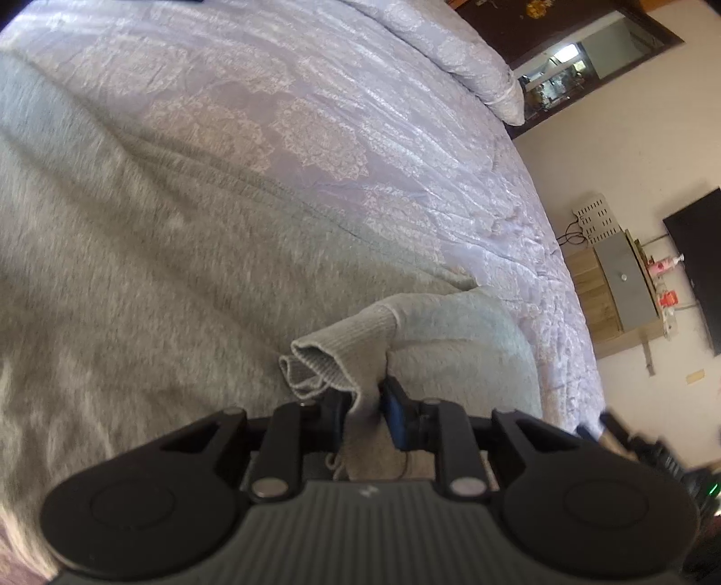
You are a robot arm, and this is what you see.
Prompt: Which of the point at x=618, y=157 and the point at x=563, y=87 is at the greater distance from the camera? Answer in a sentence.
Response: The point at x=563, y=87 sits farther back.

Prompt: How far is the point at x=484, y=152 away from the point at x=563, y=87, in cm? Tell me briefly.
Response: About 274.7 centimetres, straight-line.

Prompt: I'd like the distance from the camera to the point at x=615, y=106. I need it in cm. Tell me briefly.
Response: Somewhere near 140.3 centimetres.

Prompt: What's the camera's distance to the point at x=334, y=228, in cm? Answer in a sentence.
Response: The camera is 22.0 centimetres from the point at x=334, y=228.

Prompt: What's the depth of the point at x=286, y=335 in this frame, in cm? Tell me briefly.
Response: Estimated at 17.2 centimetres.

